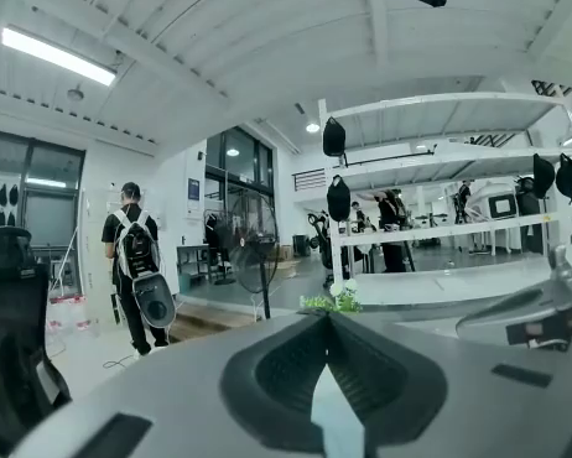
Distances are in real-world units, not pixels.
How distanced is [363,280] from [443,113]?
143.8 centimetres

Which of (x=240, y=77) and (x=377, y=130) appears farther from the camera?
(x=240, y=77)

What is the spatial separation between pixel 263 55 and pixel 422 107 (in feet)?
5.35

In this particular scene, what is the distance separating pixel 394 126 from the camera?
120.7 cm

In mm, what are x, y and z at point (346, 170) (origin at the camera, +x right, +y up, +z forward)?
(355, 359, 1057)

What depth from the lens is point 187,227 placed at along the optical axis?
12.051 feet

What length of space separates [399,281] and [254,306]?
1585mm

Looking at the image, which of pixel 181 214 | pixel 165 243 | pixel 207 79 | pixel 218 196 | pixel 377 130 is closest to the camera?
pixel 377 130

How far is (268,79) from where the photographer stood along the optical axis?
186.1 cm

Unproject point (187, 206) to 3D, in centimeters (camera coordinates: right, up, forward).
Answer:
(-202.2, 44.9, 373.1)

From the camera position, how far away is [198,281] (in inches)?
138.89

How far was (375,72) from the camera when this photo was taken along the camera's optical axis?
4.698ft

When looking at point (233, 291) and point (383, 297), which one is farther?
point (233, 291)

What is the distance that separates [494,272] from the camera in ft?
2.71

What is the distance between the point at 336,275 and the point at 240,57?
2238 millimetres

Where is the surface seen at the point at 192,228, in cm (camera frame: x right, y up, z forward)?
(-192.3, 0.4, 378.3)

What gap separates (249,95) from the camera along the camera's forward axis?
204.8 cm

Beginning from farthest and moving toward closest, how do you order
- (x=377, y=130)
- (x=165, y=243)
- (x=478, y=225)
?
1. (x=165, y=243)
2. (x=377, y=130)
3. (x=478, y=225)

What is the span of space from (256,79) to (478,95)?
86.18 inches

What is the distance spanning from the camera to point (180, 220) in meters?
3.53

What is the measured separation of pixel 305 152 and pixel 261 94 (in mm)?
5119

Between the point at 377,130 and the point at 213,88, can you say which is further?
the point at 213,88

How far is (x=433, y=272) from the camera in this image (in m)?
1.18
